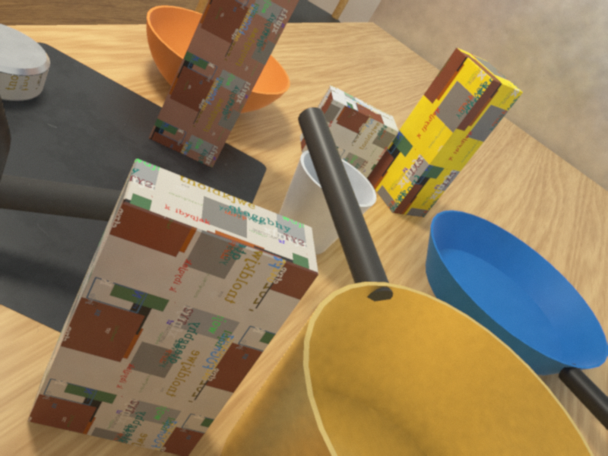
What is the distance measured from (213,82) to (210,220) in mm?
333

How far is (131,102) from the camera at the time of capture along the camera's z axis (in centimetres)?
63.3

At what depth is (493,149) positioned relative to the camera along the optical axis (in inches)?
48.56

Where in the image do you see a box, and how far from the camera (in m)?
[356,129], 0.737 m

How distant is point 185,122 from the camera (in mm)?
586

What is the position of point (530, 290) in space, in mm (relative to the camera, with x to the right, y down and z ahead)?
(292, 81, 762)

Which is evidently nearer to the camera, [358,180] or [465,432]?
[465,432]

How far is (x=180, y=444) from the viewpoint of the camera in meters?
0.344

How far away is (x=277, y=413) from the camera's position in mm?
299

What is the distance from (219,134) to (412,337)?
29.3 centimetres

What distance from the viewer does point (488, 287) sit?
0.718 meters

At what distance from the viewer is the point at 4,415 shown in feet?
1.041

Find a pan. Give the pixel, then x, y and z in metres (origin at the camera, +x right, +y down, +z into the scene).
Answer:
(517, 301), at (0.265, 0.091, 0.731)

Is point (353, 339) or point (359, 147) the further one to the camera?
point (359, 147)

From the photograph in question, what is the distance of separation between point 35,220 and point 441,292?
15.85 inches

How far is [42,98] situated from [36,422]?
13.50 inches

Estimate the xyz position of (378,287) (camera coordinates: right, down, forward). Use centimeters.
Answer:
(4.8, 3.8, 38.0)

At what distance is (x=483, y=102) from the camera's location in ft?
2.206
